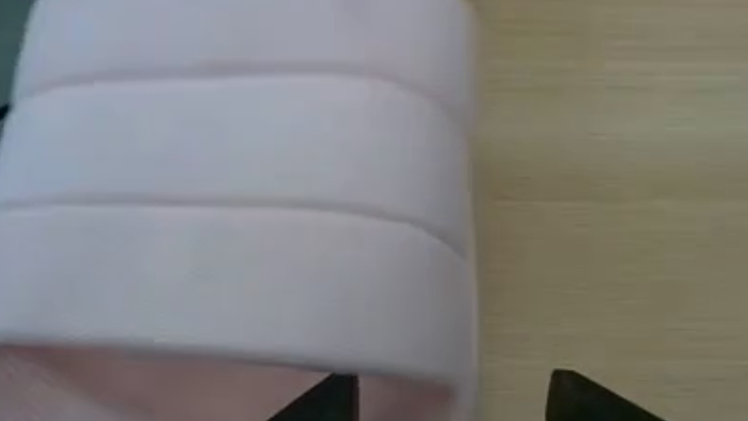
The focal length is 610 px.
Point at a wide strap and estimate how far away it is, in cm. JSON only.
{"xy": [346, 14], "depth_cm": 11.5}
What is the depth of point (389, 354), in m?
0.102
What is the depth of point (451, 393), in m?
0.121
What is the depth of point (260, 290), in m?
0.100
